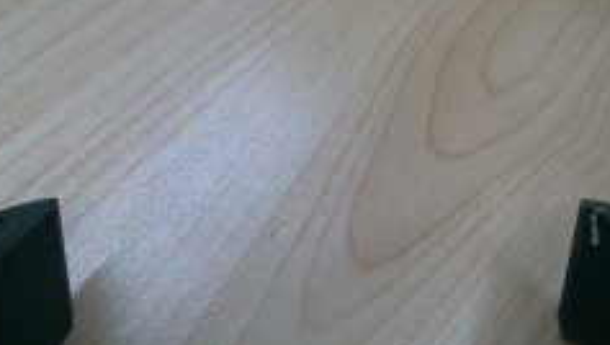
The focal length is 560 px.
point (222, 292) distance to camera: 10 centimetres.
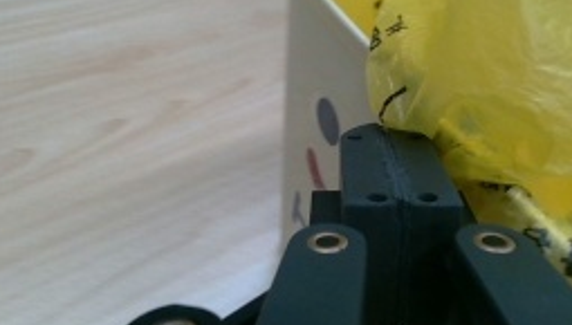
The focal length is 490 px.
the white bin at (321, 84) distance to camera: 17 centimetres.
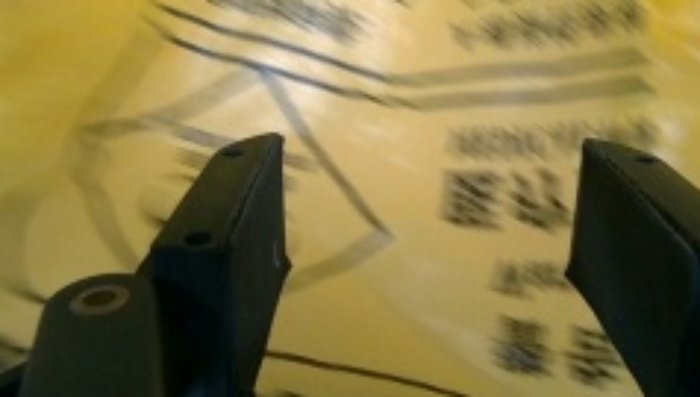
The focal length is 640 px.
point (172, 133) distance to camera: 23 centimetres.
